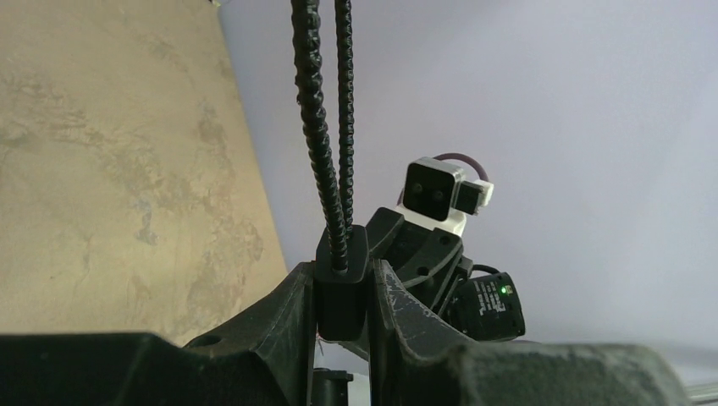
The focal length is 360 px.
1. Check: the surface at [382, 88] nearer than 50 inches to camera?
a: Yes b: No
a
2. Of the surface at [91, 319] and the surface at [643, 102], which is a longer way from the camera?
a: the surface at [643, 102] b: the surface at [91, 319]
a
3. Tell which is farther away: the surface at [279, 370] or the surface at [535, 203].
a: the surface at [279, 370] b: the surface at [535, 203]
b
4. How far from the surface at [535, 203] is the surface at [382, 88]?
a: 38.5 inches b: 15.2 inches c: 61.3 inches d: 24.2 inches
b
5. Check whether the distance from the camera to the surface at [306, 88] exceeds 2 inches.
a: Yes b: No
a
